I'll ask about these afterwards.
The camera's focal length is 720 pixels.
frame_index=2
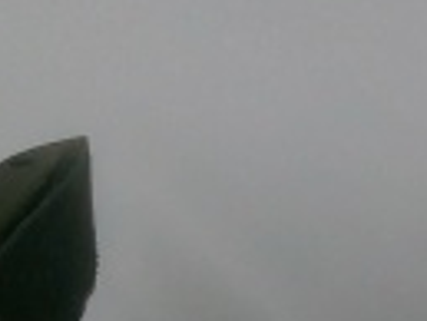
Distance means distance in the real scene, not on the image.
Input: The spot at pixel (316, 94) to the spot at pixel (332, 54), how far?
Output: around 1.7cm
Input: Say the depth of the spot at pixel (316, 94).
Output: around 20.5cm
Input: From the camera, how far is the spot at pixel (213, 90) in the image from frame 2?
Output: around 21.0cm
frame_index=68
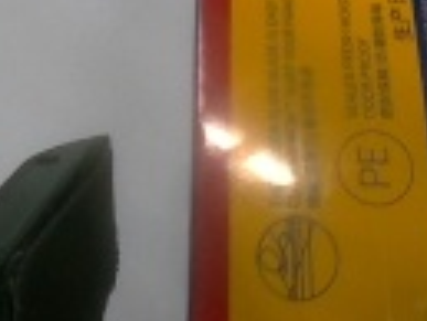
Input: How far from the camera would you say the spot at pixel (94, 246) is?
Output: around 9.3cm
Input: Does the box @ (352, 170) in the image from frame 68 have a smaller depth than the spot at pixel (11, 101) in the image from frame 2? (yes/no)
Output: yes
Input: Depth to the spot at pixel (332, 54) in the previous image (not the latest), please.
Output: around 21.4cm
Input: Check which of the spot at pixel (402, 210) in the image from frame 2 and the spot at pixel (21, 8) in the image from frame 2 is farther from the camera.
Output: the spot at pixel (21, 8) in the image from frame 2
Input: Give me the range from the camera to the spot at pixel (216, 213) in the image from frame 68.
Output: around 11.4cm
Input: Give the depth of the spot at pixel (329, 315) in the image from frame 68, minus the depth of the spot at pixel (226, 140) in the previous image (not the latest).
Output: -9.0cm
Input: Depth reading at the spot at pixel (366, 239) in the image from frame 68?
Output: around 11.1cm
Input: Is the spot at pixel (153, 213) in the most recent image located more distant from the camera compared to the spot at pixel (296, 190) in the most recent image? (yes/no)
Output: yes
